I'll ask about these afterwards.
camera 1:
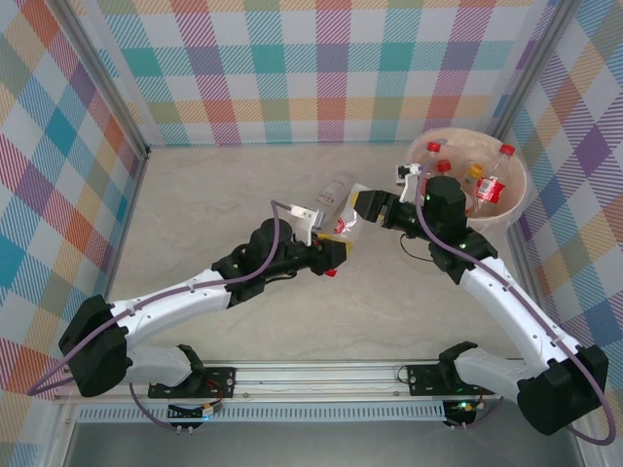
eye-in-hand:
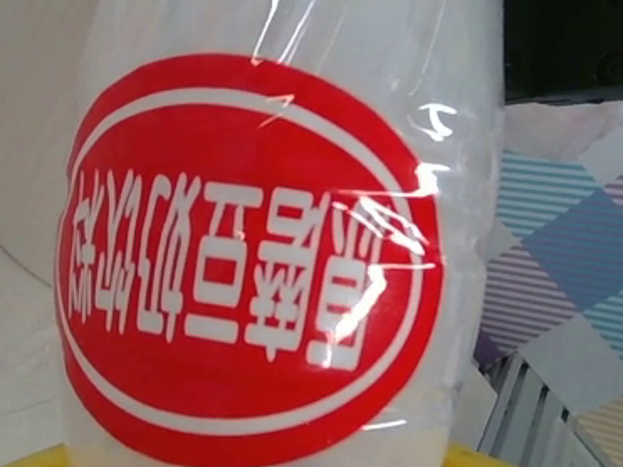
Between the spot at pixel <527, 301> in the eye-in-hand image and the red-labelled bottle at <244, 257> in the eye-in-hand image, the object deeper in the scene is the spot at pixel <527, 301> in the eye-in-hand image.
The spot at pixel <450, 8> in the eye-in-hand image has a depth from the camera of 64 mm.
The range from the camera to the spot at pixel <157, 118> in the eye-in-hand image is 58 mm.
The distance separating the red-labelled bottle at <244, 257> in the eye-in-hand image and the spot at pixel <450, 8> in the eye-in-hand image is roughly 31 mm.
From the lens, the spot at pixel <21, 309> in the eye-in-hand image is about 337 mm away.
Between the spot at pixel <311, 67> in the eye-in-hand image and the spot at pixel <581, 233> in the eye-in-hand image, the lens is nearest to the spot at pixel <311, 67> in the eye-in-hand image.
